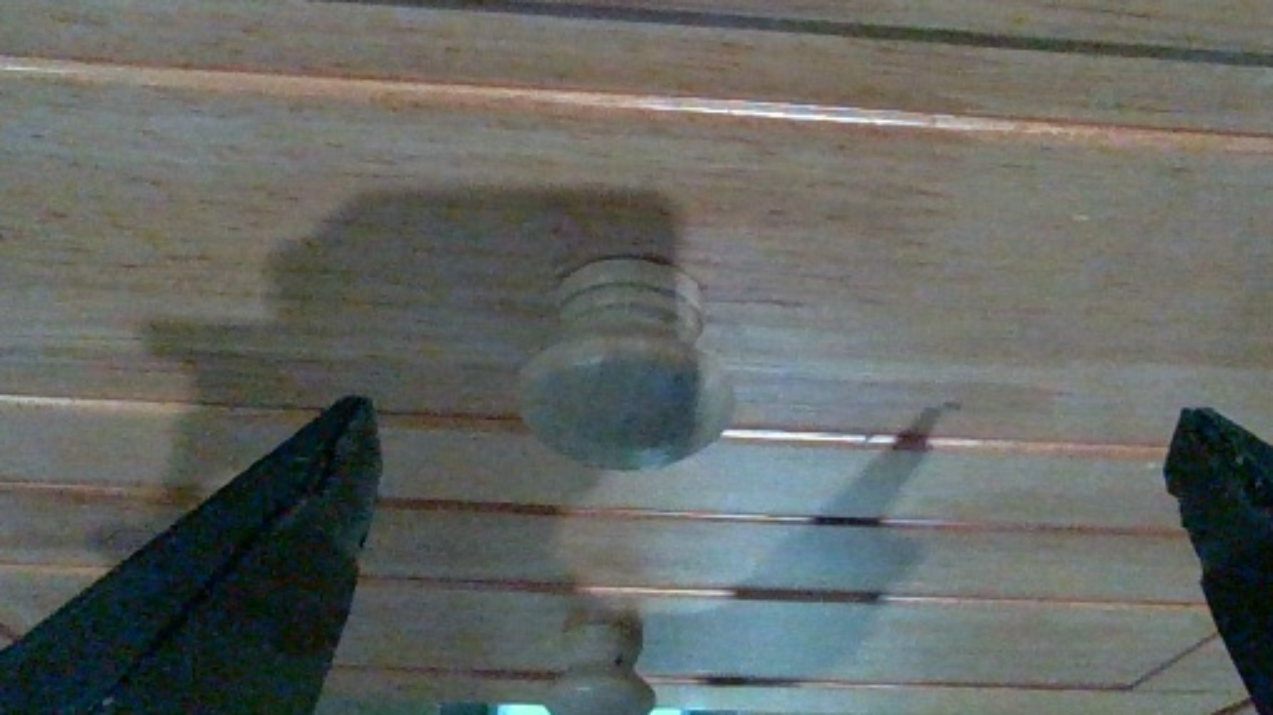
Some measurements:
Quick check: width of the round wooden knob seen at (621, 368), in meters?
0.019 m
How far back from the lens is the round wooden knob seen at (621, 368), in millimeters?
98 mm
